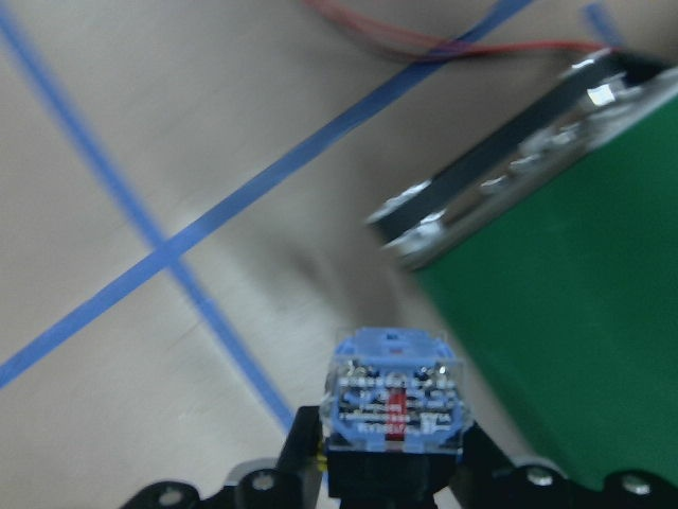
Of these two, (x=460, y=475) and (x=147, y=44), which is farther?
(x=147, y=44)

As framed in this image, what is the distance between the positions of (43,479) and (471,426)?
255 mm

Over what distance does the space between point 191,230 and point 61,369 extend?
0.343 feet

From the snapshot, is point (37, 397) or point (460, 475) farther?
point (37, 397)

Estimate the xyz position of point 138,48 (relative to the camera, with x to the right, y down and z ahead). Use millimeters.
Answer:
(-104, -107, 252)

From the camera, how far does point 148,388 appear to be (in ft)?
0.890

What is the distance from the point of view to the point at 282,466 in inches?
4.61

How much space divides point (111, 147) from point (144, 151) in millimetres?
17

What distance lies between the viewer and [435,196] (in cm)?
20.6

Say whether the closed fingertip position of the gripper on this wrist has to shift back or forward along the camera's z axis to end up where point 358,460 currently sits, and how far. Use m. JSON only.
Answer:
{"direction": "back", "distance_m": 0.040}

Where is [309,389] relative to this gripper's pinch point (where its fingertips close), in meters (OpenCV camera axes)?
(-0.030, 0.016, 0.112)

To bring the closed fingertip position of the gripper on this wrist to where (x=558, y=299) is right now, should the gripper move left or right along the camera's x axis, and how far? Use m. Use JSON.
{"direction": "right", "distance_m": 0.077}

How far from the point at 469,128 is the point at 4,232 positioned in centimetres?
25.3

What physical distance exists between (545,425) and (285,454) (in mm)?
134

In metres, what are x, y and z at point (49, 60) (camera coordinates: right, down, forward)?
(-0.150, -0.100, 0.251)

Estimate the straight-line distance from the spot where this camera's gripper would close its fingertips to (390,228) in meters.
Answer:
0.083

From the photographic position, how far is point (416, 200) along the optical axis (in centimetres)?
20.5

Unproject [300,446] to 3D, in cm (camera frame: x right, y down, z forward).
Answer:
(-1.1, 5.0, 13.0)

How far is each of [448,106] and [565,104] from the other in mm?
65

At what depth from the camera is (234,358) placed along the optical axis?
270 mm

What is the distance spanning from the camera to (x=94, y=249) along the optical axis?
263 mm

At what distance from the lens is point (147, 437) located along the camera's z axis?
274 millimetres

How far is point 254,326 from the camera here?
26.8 cm

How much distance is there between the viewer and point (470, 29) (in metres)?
0.258
